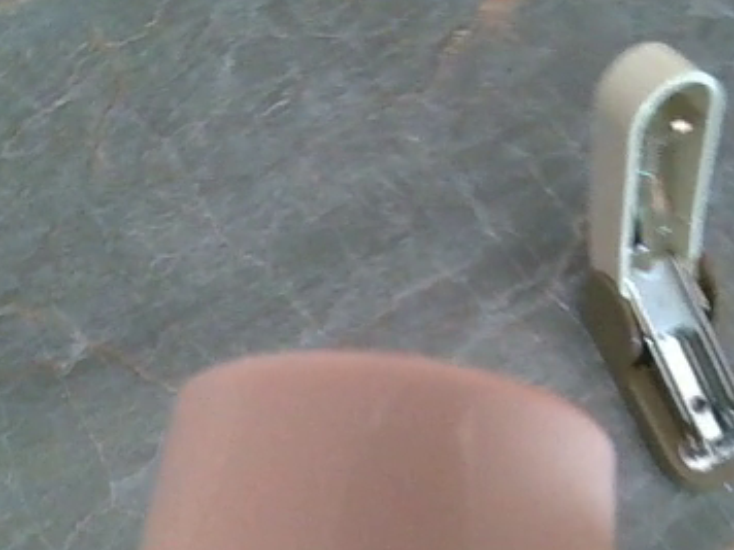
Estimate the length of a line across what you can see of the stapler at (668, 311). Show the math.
Physical span ≈ 10.9 cm
Opposite edges: (642, 45), (685, 483)
Apparent span = √((685 - 642)² + (483 - 45)²) = 440 px
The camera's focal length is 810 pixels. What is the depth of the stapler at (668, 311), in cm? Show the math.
Distance = focal length · physical span / apparent span = 810 · 10.9 / 440 = 20.1 cm
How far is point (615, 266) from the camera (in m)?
0.197
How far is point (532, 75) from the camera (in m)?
0.238
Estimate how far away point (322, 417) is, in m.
0.053
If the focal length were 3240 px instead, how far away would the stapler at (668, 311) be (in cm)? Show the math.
Distance = focal length · physical span / apparent span = 3240 · 10.9 / 440 = 80.3 cm
